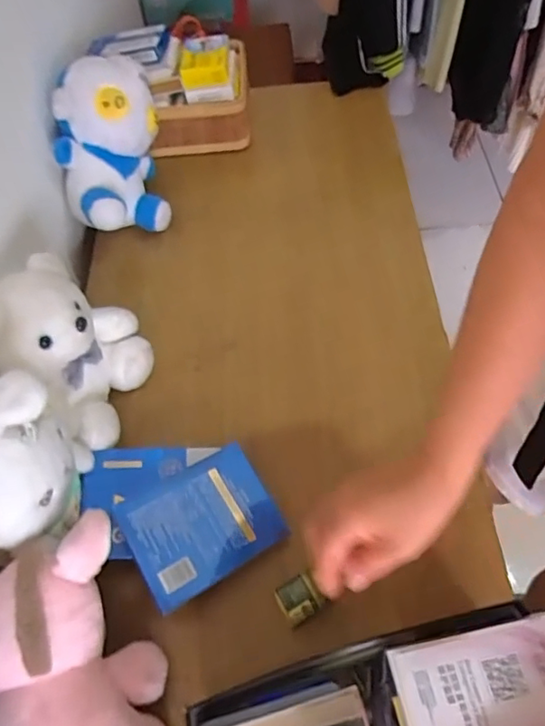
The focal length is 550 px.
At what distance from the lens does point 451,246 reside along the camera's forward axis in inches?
60.20

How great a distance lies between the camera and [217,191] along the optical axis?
91.5 centimetres

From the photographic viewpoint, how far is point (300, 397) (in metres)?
0.76

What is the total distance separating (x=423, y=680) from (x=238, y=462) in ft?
0.93

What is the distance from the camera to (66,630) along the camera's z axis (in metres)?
0.45

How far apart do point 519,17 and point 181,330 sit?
2.881 ft

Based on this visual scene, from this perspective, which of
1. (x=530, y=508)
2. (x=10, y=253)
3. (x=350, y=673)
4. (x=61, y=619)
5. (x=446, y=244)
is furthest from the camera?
(x=446, y=244)

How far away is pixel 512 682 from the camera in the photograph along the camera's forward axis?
1.340ft

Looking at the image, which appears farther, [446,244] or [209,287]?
[446,244]

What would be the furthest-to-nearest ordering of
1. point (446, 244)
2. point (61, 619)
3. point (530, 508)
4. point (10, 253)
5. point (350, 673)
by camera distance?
point (446, 244), point (10, 253), point (530, 508), point (350, 673), point (61, 619)

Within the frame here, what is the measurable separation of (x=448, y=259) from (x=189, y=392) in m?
1.06

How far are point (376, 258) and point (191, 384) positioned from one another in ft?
1.05

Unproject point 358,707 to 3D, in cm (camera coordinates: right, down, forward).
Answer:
(6.4, 25.8, 42.0)

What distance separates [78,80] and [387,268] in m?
0.51

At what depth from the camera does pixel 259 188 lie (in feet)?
2.96

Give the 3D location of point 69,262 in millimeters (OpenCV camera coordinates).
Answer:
(-303, -150, 807)

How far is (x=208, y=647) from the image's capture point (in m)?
0.57

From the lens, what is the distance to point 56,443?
0.50 metres

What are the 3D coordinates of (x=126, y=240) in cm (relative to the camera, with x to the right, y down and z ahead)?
(-23.3, -19.8, 86.9)

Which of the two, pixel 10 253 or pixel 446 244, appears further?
pixel 446 244

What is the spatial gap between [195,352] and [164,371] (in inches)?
1.91

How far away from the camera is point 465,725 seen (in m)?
0.40

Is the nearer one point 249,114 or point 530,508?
point 530,508
